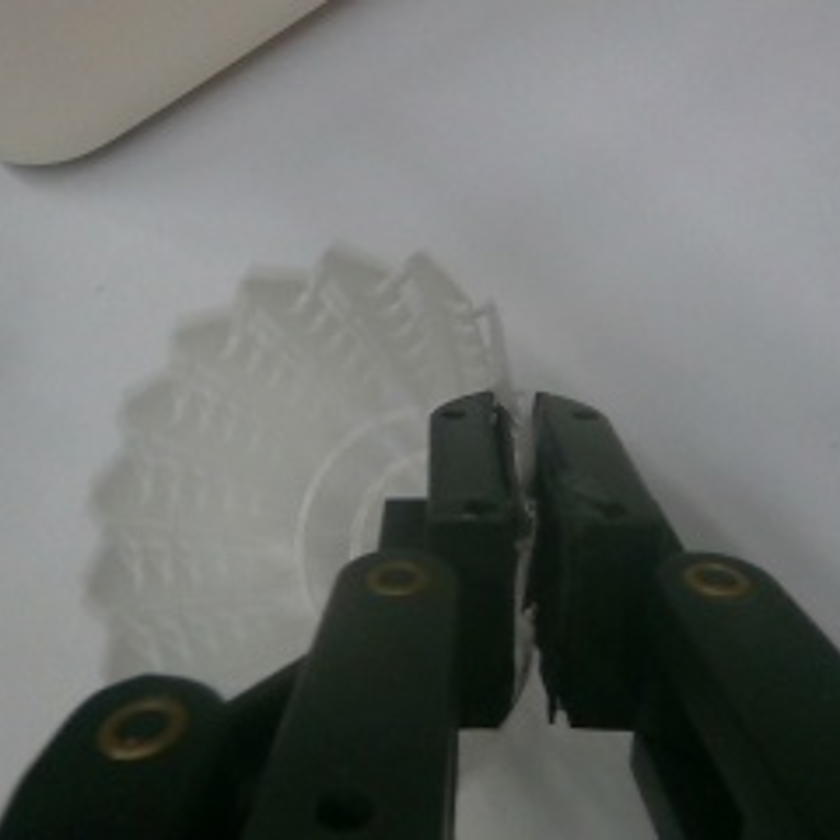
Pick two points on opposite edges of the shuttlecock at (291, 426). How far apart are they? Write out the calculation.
Physical span ≈ 11.4 cm
Endpoints: (105, 659), (425, 261)
Span in pixels = √((425 − 105)² + (659 − 261)²) = 511 px
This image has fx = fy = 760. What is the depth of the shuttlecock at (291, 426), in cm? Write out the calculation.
Depth = focal length × physical span / span in pixels = 760 × 11.4 / 511 = 17.0 cm
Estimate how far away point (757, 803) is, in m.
0.052
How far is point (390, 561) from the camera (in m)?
0.078
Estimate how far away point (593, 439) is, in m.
0.098
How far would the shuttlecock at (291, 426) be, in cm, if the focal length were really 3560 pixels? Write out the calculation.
Depth = focal length × physical span / span in pixels = 3560 × 11.4 / 511 = 79.4 cm
